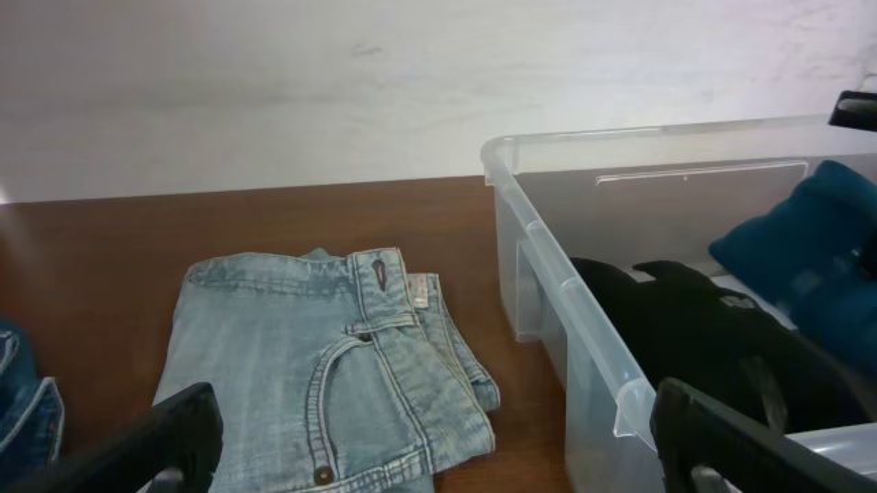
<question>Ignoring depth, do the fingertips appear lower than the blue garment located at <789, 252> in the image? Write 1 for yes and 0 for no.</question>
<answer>1</answer>
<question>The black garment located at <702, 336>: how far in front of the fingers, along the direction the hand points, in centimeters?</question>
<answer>13.3</answer>
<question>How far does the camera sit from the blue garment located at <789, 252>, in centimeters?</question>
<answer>35.4</answer>
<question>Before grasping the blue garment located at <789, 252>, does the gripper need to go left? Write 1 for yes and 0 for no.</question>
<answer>0</answer>
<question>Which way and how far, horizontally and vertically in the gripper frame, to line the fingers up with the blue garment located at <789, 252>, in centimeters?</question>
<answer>right 28.1; down 8.7</answer>
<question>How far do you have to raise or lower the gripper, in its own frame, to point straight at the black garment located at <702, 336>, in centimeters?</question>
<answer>down 8.3</answer>
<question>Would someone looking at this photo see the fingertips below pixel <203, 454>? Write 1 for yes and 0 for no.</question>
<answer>0</answer>
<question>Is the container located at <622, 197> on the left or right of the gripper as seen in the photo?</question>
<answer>right</answer>
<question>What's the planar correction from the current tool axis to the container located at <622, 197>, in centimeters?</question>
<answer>right 15.5; down 5.5</answer>
